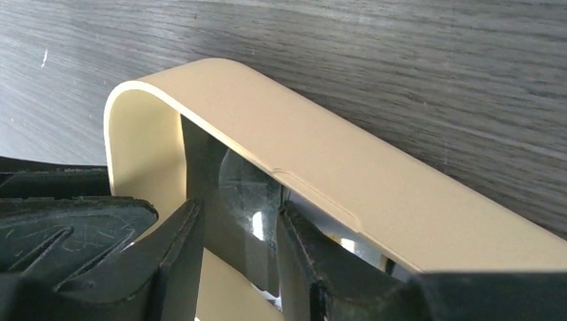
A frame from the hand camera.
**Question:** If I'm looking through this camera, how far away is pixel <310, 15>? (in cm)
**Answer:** 13.0 centimetres

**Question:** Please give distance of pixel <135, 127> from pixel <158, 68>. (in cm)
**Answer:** 4.4 centimetres

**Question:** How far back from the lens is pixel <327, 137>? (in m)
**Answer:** 0.118 metres

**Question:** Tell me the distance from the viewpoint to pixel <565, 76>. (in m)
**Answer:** 0.096 metres

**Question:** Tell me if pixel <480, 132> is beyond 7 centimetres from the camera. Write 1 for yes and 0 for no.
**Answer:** 1

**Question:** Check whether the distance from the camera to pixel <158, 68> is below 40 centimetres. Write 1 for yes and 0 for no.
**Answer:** 1

